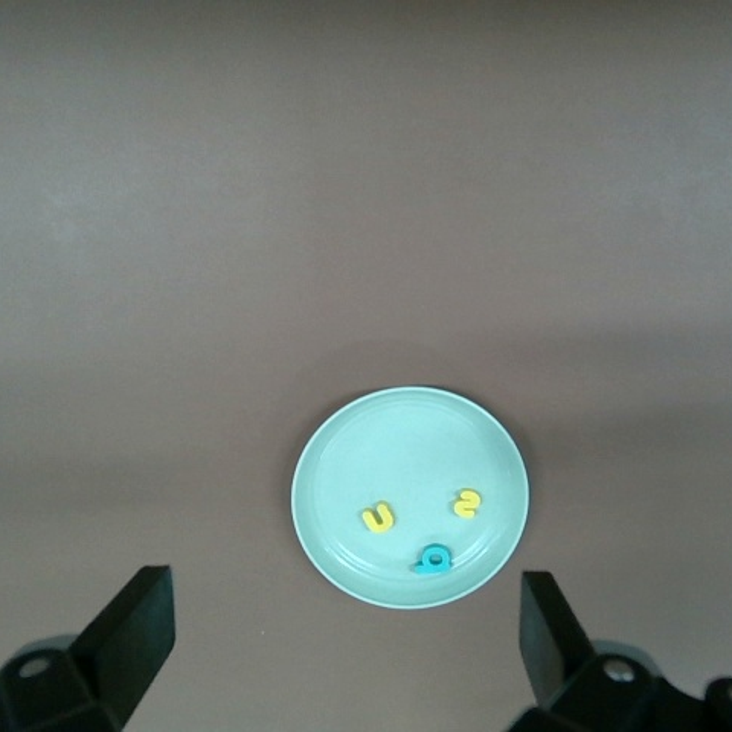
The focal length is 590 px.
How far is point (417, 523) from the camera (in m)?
0.515
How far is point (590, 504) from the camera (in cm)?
51.8
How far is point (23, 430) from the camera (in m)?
0.498
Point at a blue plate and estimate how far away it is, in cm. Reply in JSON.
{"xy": [412, 488], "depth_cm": 50.9}
